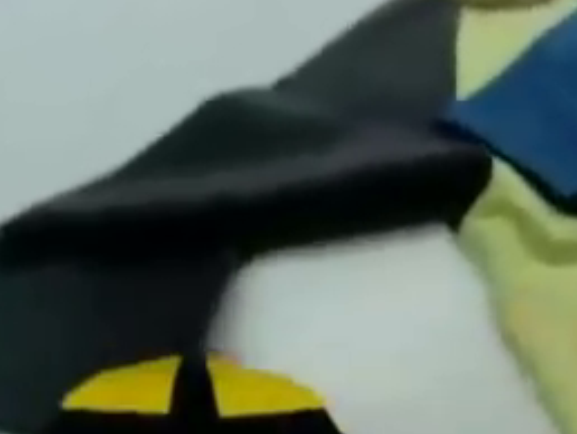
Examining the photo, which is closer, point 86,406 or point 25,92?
point 86,406

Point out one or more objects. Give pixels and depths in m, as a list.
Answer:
- dark grey sleeve (213,206): 0.155 m

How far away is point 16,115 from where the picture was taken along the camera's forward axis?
0.745 feet

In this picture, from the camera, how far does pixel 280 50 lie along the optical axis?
0.810ft

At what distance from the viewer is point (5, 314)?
0.142 meters

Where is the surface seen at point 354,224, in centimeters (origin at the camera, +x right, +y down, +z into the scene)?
(2.3, 0.3, 16.6)

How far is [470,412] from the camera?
124mm

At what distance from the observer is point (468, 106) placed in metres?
0.196

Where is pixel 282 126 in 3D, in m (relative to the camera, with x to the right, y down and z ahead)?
(-0.002, -0.035, 0.183)

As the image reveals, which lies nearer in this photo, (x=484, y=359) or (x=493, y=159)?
(x=484, y=359)

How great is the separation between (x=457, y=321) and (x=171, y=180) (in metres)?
0.110

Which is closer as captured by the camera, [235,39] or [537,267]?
[537,267]

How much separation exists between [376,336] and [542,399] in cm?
5.8

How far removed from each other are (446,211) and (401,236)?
1.9 centimetres

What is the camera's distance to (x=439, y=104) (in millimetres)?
200

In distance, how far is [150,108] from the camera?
0.725 feet

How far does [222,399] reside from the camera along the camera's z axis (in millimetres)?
92

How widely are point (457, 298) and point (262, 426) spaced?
0.088 meters
